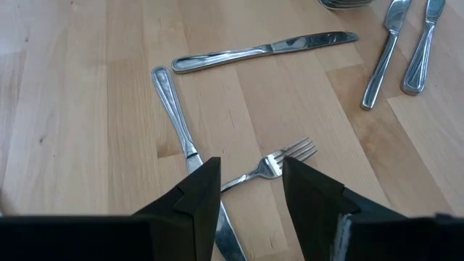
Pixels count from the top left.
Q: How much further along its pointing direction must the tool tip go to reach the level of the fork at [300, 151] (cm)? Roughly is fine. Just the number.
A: 10
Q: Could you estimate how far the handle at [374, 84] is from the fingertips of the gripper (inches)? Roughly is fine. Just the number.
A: 8
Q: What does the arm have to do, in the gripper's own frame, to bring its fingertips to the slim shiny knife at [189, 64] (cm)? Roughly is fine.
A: 6 left; 3 up; 17 forward
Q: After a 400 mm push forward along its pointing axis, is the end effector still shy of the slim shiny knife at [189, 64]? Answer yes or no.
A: No.
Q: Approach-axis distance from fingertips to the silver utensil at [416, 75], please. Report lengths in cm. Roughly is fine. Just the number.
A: 16
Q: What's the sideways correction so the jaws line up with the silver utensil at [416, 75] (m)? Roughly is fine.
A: 0.19 right
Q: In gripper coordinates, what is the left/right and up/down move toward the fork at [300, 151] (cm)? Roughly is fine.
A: 5 right; 4 down
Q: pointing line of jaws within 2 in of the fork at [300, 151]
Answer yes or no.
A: No.
